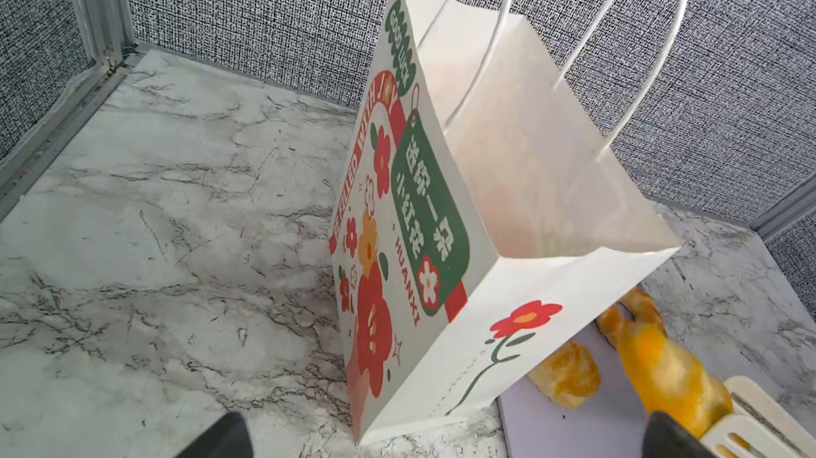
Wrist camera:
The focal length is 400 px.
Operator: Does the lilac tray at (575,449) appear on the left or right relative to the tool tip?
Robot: right
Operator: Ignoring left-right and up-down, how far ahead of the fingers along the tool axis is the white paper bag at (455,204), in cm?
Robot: 9.9 cm
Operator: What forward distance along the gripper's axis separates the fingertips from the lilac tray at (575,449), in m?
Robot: 0.184 m
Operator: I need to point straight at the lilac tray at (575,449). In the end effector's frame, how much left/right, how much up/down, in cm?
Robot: right by 13.3 cm, then down by 28.8 cm
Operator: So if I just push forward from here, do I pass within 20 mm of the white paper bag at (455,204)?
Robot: yes
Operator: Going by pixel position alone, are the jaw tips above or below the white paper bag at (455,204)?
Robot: below
